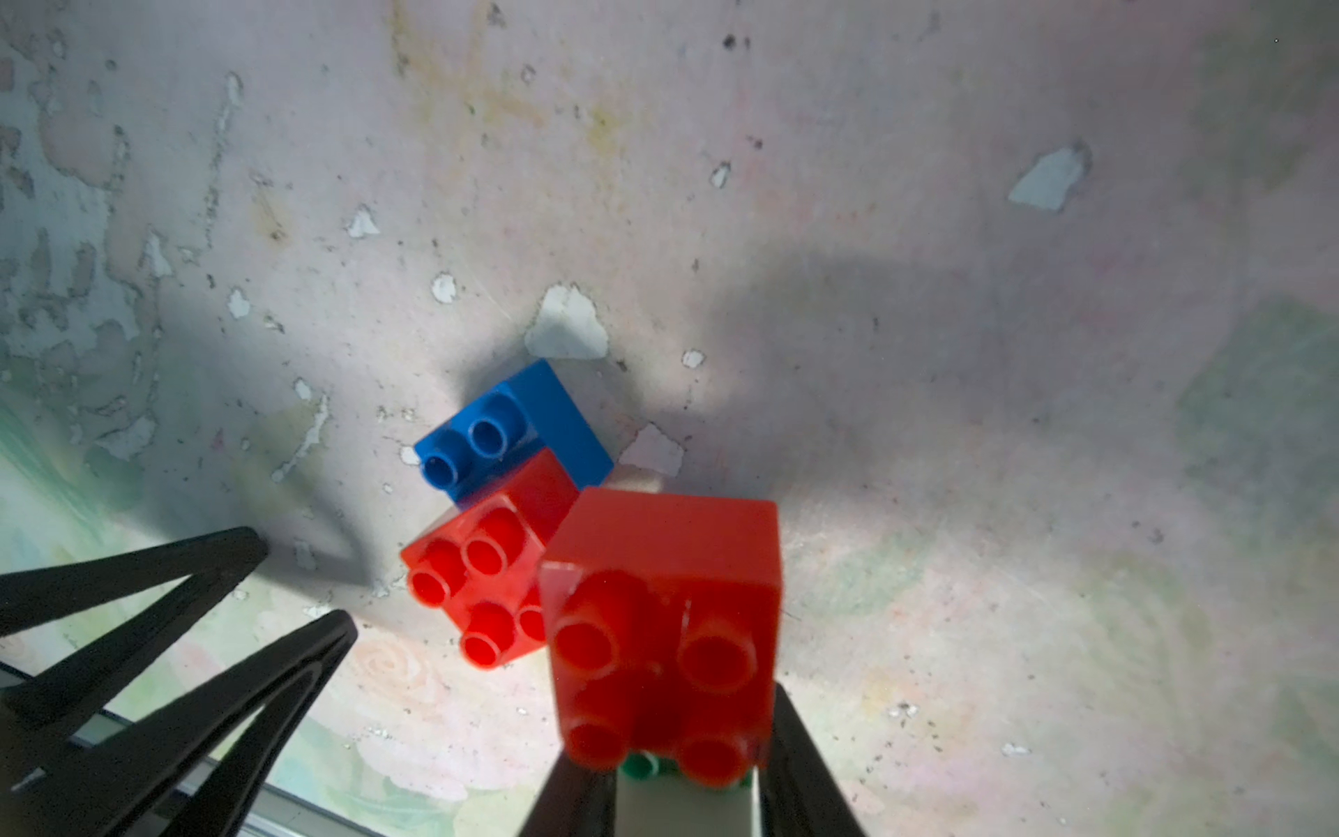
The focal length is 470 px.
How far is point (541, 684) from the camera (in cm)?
16.0
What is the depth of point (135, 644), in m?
0.132
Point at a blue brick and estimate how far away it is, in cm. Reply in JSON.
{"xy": [523, 416], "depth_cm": 10.3}
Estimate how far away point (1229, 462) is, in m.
0.096
